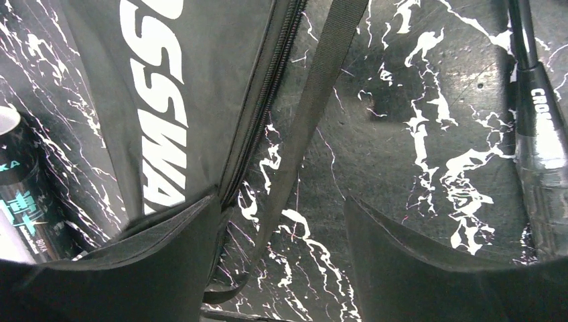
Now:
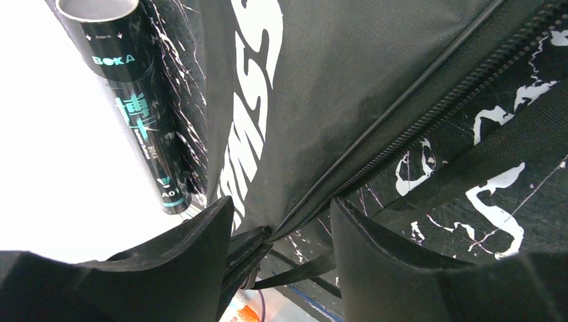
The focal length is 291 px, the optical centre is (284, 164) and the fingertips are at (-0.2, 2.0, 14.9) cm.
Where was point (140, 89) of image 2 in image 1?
[25, 188]
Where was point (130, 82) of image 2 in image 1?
[14, 183]
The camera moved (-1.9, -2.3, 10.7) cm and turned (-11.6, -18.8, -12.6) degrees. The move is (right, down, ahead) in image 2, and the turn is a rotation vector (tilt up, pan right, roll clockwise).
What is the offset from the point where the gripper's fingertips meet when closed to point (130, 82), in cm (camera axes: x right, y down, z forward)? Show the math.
Same point in image 1: (14, 183)
Lens distortion: small
With the camera's turn undone = (14, 183) rotated by (11.6, 18.8, 12.6) degrees = (157, 86)
Shift in x = 157 - 130 = 27 px
Pixels from centre = 157 - 284 = -127 px
Depth = (focal length * move right - pixels from centre * move ahead) / shift = (291 * (-1.9) - (-127) * 10.7) / 27 = (-552.9 - (-1358.9)) / 27 = 806 / 27 = 29.9 cm
Right of the camera ≈ -16.0 cm
Down from the camera ≈ -8.5 cm
From the fingertips = (right, down, depth) - fingertips = (-16.0, -8.5, 29.9) - (-0.2, 2.0, 14.9) = (-15.8, -10.5, 15.0) cm
Between the fingers? no
